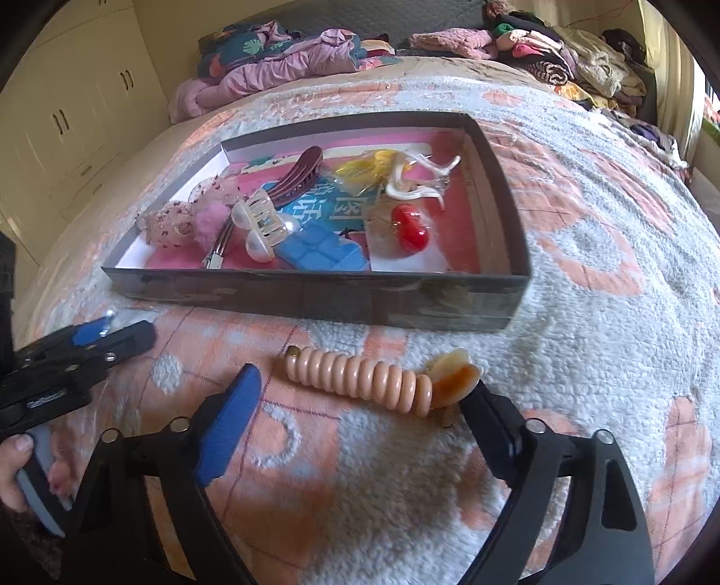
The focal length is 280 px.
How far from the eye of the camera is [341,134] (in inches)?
10.42

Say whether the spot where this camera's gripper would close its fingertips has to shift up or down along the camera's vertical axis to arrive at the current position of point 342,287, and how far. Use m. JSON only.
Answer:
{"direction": "up", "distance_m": 0.040}

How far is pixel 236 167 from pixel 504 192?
31.1 centimetres

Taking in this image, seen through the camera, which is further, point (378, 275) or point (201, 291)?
point (201, 291)

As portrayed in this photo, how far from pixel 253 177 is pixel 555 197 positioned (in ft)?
0.958

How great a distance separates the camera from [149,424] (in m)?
0.114

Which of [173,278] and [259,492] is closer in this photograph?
[259,492]

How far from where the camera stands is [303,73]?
2.999ft

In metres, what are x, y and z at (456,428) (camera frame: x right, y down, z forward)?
(0.040, 0.055, 0.099)

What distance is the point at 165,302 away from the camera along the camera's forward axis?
16.8 centimetres

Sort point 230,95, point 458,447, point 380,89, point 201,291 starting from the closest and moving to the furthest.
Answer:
point 458,447, point 201,291, point 380,89, point 230,95

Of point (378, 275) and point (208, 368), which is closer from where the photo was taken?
point (378, 275)

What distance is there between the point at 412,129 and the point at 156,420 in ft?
1.065

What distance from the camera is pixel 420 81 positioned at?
0.462 metres

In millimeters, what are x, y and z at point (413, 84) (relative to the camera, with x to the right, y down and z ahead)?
(119, -449, 454)

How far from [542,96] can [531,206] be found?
0.538m

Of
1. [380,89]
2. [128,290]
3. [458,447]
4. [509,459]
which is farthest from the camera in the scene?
[380,89]

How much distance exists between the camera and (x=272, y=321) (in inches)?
5.65

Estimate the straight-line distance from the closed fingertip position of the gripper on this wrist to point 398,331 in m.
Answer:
0.026

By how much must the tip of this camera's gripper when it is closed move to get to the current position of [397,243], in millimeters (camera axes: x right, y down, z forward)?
(21, -65, 21)

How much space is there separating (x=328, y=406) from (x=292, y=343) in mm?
37

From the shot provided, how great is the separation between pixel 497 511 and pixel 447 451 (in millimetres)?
36

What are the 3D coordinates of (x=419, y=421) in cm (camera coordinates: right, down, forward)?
(2.6, 5.3, 10.5)

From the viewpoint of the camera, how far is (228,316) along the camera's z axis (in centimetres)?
15.0

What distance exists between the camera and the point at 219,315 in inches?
5.98

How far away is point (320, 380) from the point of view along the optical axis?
11.1 centimetres

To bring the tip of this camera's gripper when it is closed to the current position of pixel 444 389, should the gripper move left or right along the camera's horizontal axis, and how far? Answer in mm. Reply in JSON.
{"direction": "right", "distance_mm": 32}
